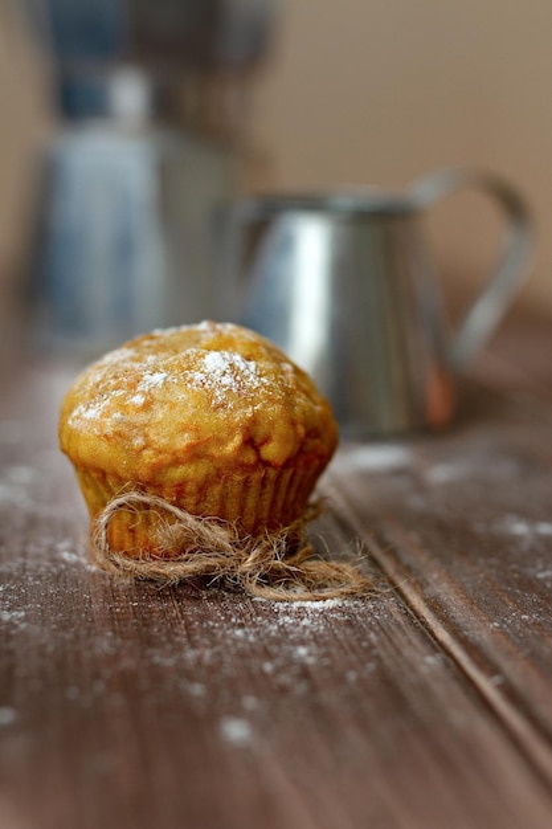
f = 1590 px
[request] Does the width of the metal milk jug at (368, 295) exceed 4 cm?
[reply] yes
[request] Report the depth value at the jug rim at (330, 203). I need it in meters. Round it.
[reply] 0.60 m
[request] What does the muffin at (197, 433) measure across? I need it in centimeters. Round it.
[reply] 7 cm
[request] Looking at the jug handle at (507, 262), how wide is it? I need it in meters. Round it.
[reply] 0.05 m
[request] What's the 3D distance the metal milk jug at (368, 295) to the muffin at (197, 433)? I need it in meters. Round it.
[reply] 0.17 m
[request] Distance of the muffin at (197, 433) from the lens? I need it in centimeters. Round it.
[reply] 42 cm
